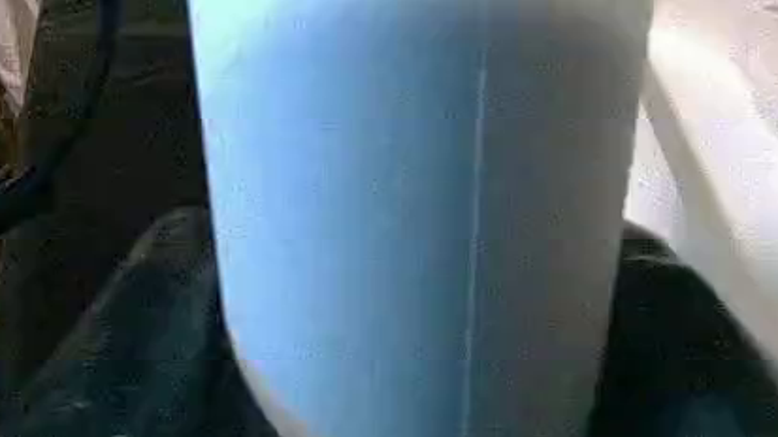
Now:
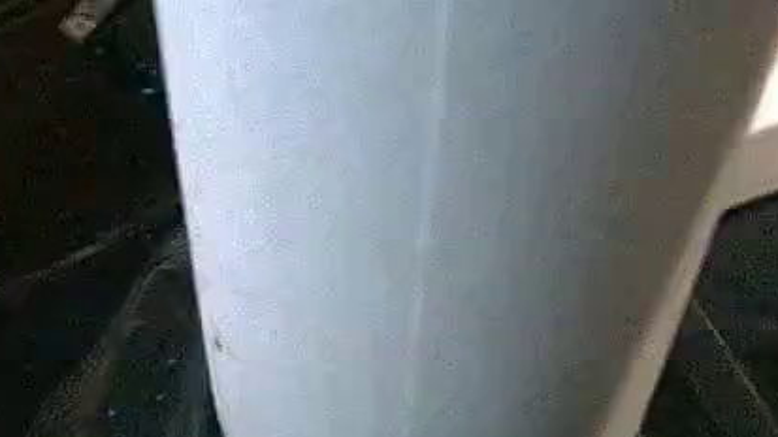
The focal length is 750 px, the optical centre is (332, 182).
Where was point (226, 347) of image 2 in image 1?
moved
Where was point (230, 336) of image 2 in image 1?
moved
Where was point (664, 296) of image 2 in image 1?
on the gripper
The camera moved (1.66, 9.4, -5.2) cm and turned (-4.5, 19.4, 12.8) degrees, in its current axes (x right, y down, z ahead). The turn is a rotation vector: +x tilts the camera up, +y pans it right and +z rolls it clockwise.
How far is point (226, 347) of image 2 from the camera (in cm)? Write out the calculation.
Same point in image 1: it moved, so can't triangulate
Depth by eye ≈ 6.6 cm
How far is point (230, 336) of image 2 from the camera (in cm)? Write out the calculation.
Same point in image 1: it moved, so can't triangulate
Depth by eye ≈ 6.4 cm
